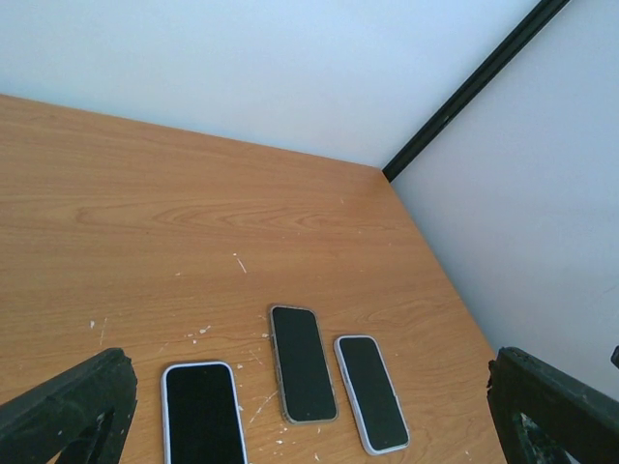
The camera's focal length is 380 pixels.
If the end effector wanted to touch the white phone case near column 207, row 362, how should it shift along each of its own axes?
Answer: 11.2 centimeters to the left, 22.8 centimeters down, 24.0 centimeters forward
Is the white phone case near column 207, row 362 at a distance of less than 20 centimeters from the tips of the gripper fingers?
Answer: no
